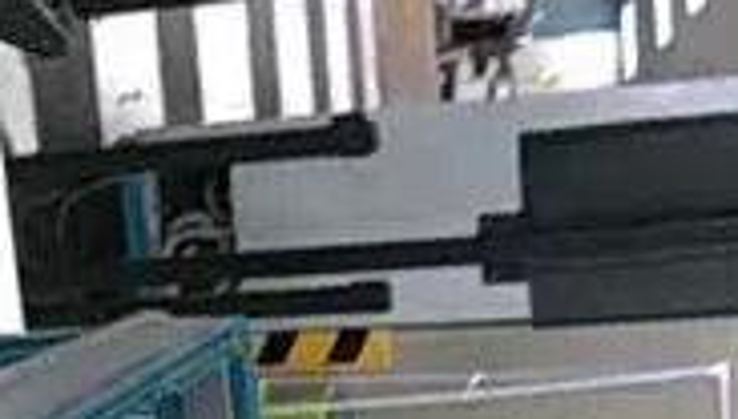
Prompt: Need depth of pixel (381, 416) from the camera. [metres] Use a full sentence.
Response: Along the camera's viewing axis, pixel (381, 416) is 2.28 meters out.

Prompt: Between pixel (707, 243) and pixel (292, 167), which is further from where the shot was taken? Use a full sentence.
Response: As for pixel (292, 167) and pixel (707, 243), the farther away is pixel (292, 167).

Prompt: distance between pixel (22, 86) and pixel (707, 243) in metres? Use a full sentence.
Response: The direct distance between pixel (22, 86) and pixel (707, 243) works out to 1.64 meters.

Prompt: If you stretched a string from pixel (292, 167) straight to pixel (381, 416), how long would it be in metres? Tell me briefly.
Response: Straight-line distance, pixel (292, 167) to pixel (381, 416): 0.70 meters.

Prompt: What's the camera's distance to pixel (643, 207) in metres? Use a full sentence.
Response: The range from the camera to pixel (643, 207) is 1.37 meters.

